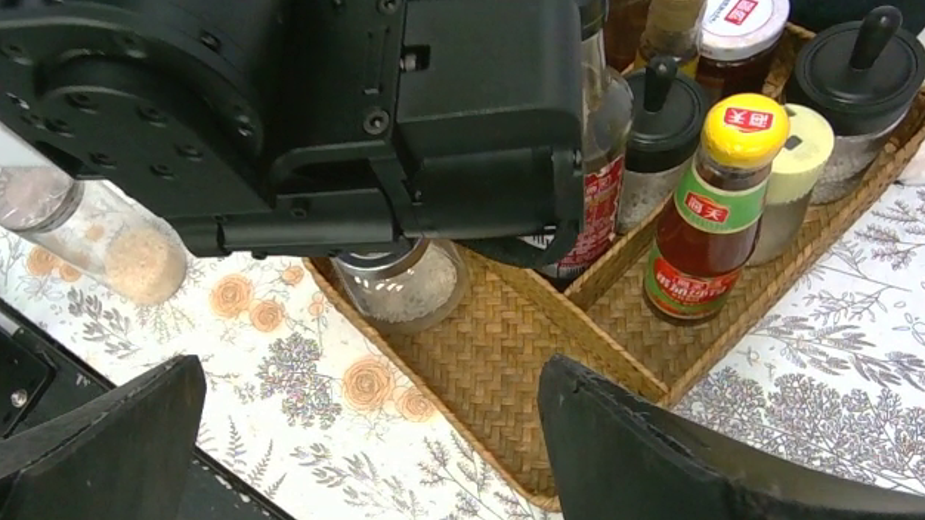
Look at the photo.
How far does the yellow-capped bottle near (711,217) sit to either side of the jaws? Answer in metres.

Should be 0.169 metres right.

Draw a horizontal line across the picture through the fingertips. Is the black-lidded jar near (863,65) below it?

No.

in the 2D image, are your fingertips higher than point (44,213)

No.

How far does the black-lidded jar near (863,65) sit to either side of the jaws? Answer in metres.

Should be 0.270 metres right.

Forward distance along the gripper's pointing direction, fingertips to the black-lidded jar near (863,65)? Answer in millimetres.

The black-lidded jar near (863,65): 233 millimetres.

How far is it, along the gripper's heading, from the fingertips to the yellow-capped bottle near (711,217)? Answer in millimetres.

146 millimetres in the pointing direction.

